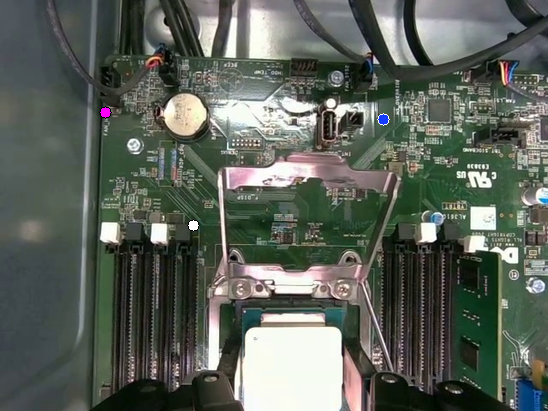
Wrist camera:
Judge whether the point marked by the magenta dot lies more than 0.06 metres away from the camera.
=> Yes
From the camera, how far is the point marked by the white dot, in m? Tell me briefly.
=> It's roughly 0.159 metres from the lens.
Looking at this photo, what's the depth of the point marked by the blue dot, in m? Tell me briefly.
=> Maybe 0.165 metres.
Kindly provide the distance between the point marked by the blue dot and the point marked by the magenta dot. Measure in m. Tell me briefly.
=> Roughly 0.133 metres in a straight line.
